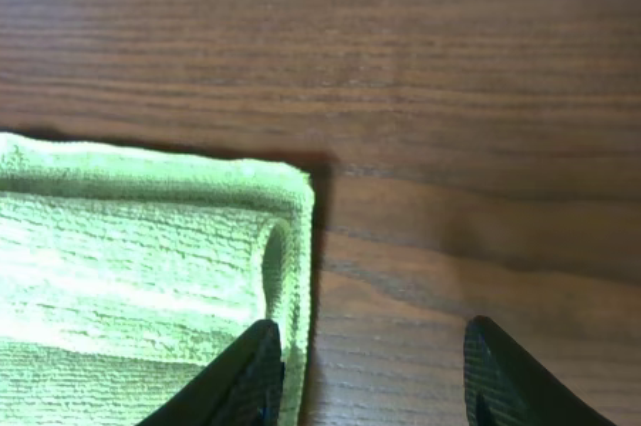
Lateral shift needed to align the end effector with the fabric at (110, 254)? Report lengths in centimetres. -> 9.4cm left
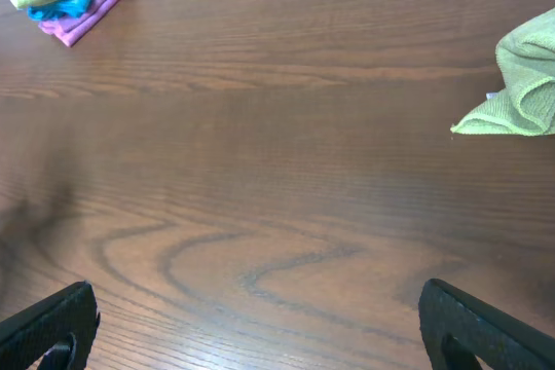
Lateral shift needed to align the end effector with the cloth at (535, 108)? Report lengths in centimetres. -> 23.0cm right
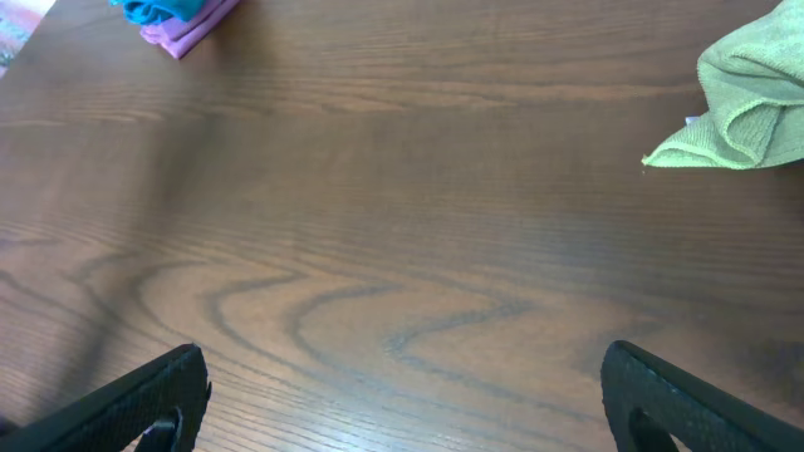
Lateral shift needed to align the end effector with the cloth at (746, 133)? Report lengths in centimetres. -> 23.3cm right
